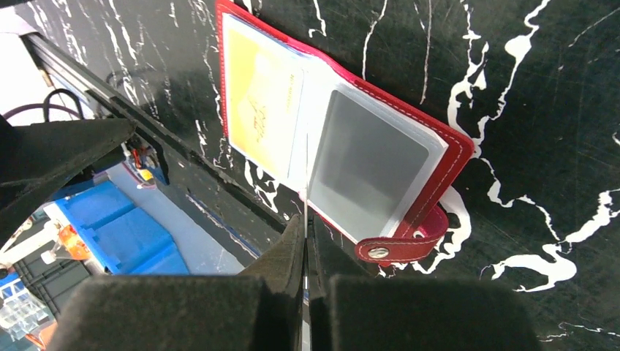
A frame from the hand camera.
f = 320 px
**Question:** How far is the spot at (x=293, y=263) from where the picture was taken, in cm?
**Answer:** 8.7 cm.

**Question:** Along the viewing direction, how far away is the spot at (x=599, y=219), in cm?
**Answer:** 11.1 cm.

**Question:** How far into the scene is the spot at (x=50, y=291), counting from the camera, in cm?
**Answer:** 223.4 cm.

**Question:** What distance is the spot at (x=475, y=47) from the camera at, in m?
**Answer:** 0.109 m.

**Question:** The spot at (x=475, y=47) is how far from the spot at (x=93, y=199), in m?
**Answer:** 0.788 m.

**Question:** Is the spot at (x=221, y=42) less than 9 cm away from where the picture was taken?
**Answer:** No.

